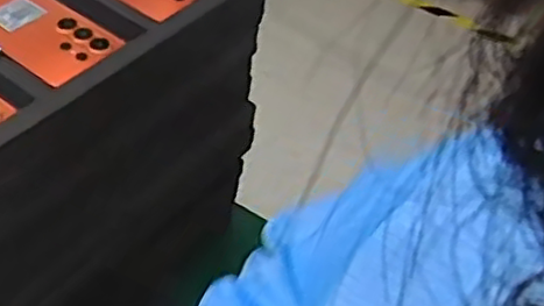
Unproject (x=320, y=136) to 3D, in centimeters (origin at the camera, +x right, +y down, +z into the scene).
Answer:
(11.2, -3.9, 183.1)

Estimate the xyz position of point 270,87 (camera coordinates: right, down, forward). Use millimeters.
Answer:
(-6, -168, 1933)

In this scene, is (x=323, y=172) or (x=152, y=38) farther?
(x=323, y=172)

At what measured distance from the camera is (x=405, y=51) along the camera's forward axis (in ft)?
7.23

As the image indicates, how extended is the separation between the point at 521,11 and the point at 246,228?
175.6cm

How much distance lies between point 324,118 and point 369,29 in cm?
47.2

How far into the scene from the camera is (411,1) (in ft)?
7.95

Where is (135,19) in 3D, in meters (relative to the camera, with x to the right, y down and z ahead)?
(-0.111, -0.110, 0.599)

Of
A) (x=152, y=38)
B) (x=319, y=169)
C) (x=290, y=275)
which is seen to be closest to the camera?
(x=290, y=275)

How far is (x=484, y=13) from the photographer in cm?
240.7

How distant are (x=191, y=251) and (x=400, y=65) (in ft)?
4.82

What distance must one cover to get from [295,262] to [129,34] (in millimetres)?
249

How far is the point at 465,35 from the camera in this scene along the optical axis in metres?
2.28

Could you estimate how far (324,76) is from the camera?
6.700 ft

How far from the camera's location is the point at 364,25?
7.433 feet

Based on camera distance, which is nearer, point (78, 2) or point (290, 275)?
point (290, 275)

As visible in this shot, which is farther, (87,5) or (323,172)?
(323,172)

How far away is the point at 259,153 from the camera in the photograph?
1.75 metres

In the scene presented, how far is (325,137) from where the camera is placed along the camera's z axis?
1.83 meters

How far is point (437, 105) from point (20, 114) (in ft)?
5.25

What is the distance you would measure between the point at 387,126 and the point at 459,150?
168.3cm

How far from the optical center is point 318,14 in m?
2.29

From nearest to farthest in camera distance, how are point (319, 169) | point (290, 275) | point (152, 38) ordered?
point (290, 275)
point (152, 38)
point (319, 169)
